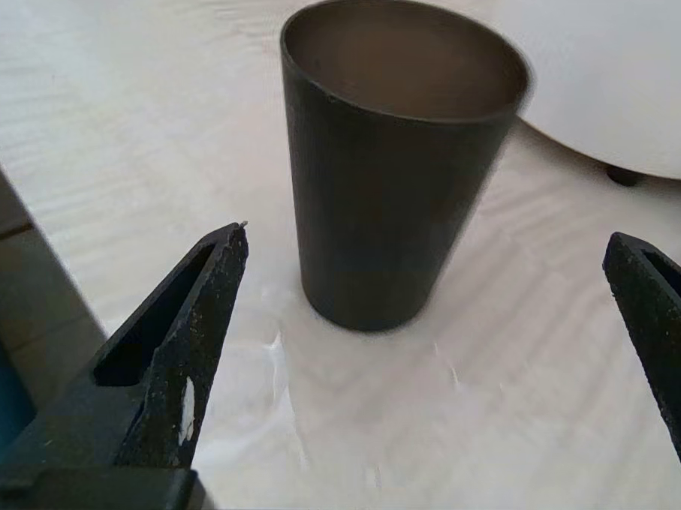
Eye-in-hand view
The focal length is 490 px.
depth from camera for the point at (45, 75)
No need to be exact.
332 millimeters

How far is the point at (539, 172) from where the picture was taken? No need to be exact.
311 millimeters

Depth estimate for the point at (338, 434), please. No need to be exact.
181 millimeters

How far is the point at (310, 184) from me, looking through this camera? No need to be exact.
166 millimeters

Check if the point at (10, 74) is closer to camera than the point at (260, 262).
Nope

I want to know how far the point at (422, 328) is from the camera. No need to be exact.
217 millimeters

For the log: distance between the point at (45, 75) and the point at (422, 328)? No need to be exact.
294 millimeters

